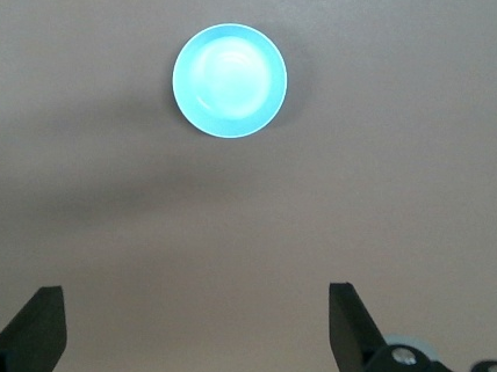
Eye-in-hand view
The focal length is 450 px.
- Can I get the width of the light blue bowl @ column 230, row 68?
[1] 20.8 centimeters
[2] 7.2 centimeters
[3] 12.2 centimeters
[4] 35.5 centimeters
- [3] 12.2 centimeters
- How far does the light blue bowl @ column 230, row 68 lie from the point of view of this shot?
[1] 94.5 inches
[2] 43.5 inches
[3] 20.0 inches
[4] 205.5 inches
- [3] 20.0 inches
